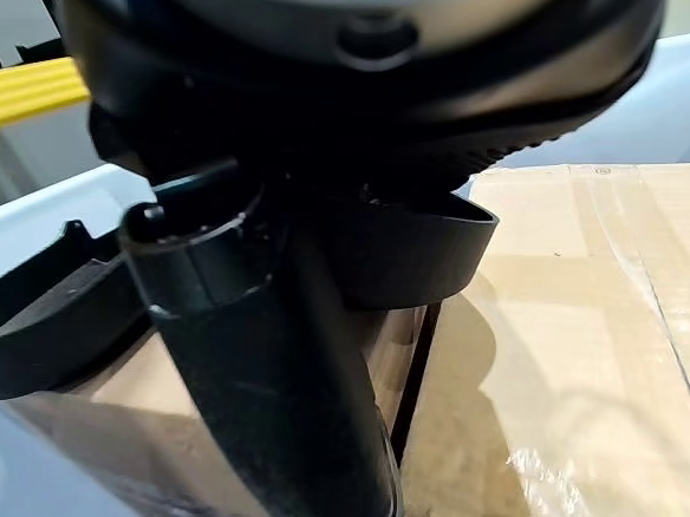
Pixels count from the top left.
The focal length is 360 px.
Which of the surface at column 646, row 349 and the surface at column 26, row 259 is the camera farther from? the surface at column 26, row 259
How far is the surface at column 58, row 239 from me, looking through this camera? 29.4cm
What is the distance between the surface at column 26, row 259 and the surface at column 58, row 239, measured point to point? 2.6cm
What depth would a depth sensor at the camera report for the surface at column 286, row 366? 6.1cm
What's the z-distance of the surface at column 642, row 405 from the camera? 11.3cm
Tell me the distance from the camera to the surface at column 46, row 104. 49.8cm
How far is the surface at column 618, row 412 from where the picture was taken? 11.2cm
